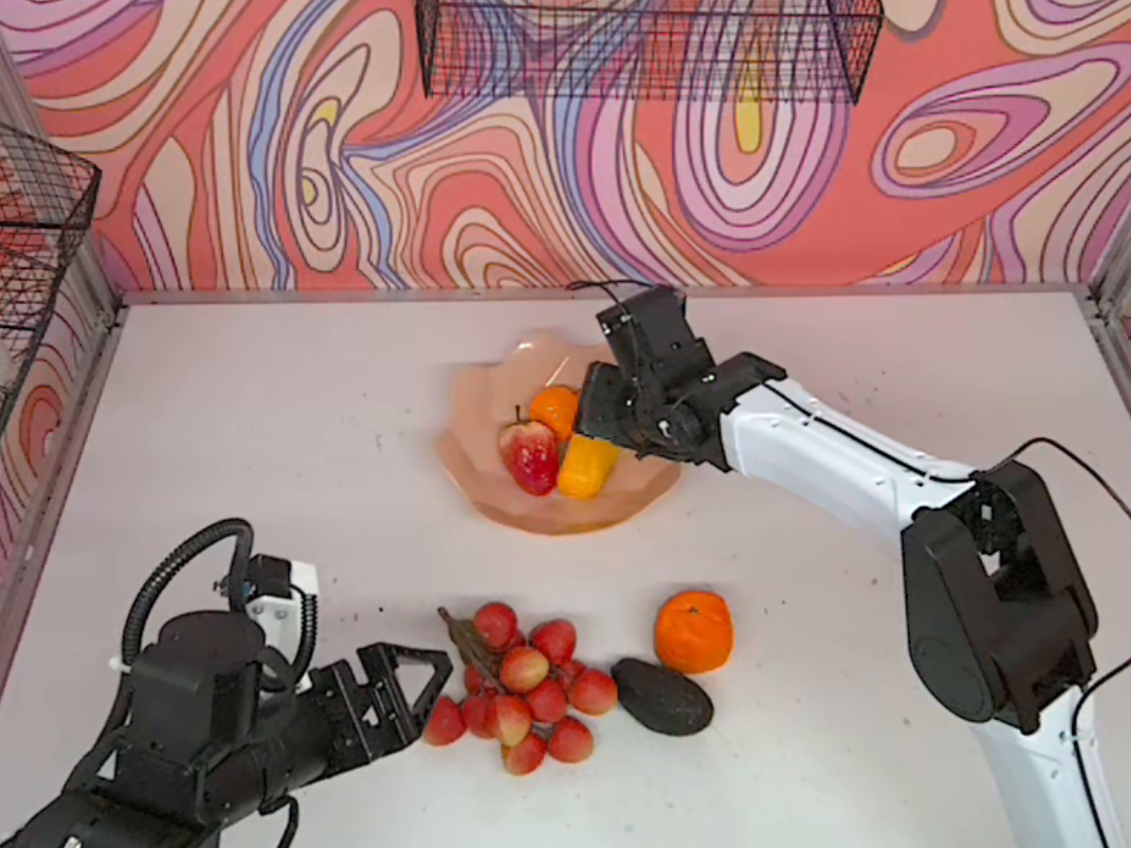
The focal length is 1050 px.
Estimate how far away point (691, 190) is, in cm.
118.0
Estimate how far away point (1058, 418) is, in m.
1.13
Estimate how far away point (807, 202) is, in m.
1.20
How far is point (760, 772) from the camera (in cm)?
88.8
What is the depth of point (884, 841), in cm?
85.3
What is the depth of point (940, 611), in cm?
58.7
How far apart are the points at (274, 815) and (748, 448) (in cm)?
38.1
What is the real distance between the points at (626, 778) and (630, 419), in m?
0.30
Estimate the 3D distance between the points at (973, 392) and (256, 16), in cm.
83.6
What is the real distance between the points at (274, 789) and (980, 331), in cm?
95.5
